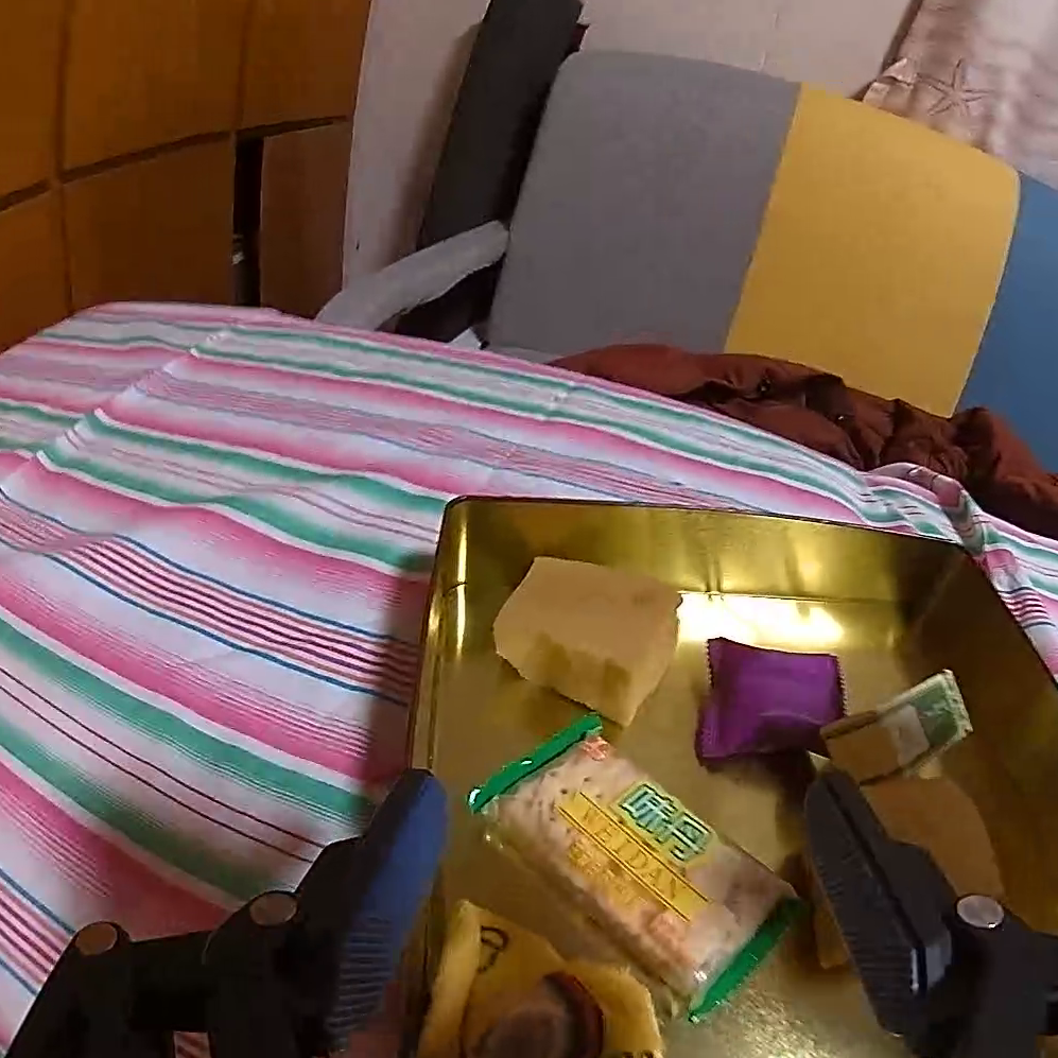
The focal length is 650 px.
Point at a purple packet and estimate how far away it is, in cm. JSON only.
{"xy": [772, 701], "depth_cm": 26.2}
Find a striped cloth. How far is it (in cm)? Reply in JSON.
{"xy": [110, 610], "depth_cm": 24.9}
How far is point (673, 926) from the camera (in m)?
0.182
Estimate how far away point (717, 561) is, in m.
0.322
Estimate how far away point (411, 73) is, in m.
0.960
